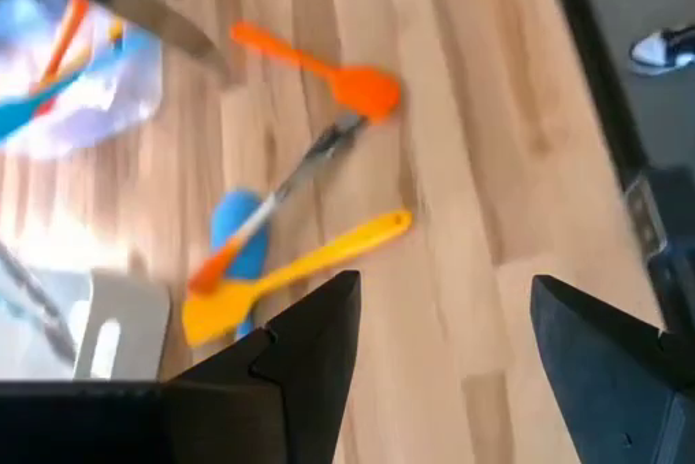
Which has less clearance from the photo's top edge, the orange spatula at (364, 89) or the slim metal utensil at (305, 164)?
The orange spatula.
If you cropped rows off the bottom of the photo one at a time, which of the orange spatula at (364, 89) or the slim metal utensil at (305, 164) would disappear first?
The slim metal utensil.
